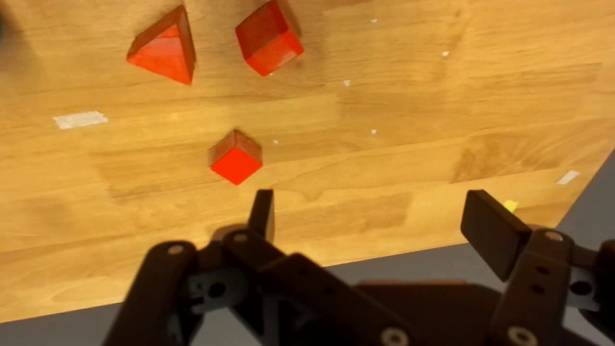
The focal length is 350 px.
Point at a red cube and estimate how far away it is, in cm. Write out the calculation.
Location: (270, 43)
Opposite edges: (243, 54), (289, 25)
Apparent size = √((289 − 243)² + (54 − 25)²) = 54 px
Actual size ≈ 4.0 cm
Distance = focal length × actual size ÷ apparent size = 350 × 4.0 ÷ 54 = 25.9 cm
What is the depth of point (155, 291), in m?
0.088
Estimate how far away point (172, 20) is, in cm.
24.8
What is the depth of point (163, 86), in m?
0.309
